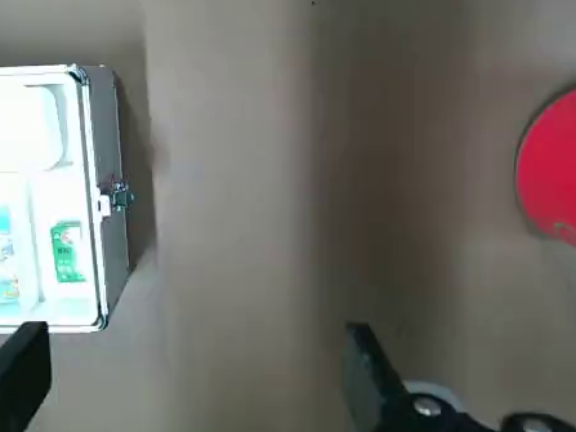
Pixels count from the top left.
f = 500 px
* **side offset from the fingertips to the metal case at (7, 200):** 0.21 metres to the left
* **the metal case approach depth from the fingertips:** 0.33 metres
